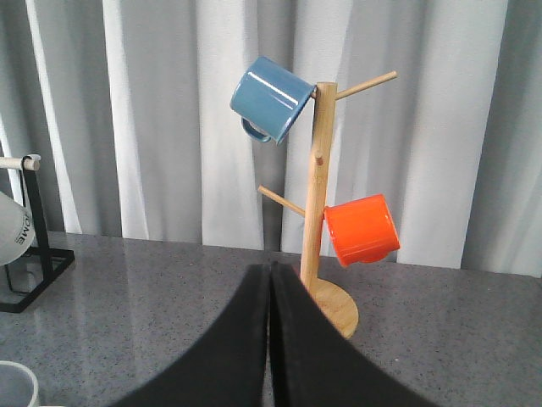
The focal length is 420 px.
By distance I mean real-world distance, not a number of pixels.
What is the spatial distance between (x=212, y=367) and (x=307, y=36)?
1.793ft

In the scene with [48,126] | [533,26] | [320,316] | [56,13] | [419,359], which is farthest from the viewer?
[48,126]

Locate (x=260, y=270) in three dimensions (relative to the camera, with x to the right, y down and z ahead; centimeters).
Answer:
(-0.2, 2.0, 10.8)

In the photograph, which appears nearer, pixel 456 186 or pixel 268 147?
pixel 456 186

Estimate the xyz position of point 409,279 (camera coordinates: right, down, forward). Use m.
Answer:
(0.210, 0.127, 0.622)

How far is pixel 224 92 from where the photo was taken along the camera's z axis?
0.596m

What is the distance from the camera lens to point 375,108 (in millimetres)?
583

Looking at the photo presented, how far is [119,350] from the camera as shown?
0.470m

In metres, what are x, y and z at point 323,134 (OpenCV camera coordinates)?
(0.059, -0.062, 0.438)

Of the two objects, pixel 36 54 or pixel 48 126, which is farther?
pixel 48 126

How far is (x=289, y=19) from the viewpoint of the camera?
1.881 feet

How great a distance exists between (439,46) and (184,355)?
0.555 m

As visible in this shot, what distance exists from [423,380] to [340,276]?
0.197 m

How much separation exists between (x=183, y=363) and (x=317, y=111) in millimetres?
395

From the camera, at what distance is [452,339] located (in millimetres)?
506

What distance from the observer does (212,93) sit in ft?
1.981

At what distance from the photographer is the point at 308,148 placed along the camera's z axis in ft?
2.000

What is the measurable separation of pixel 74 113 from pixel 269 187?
321mm

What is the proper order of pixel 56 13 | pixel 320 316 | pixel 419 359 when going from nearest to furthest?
1. pixel 320 316
2. pixel 419 359
3. pixel 56 13

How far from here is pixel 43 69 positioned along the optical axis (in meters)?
0.593

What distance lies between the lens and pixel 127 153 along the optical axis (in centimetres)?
63.7

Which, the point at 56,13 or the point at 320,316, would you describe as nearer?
the point at 320,316

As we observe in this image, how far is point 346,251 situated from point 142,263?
0.330m
